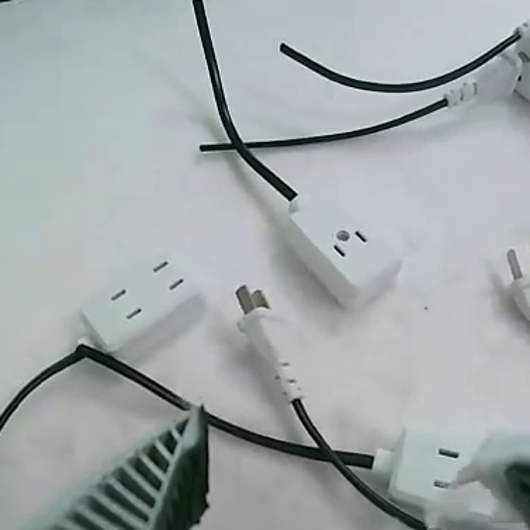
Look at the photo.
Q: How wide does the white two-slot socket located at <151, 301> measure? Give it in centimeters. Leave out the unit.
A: 4.8
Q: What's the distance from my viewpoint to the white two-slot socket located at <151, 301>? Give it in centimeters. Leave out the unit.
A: 27.2
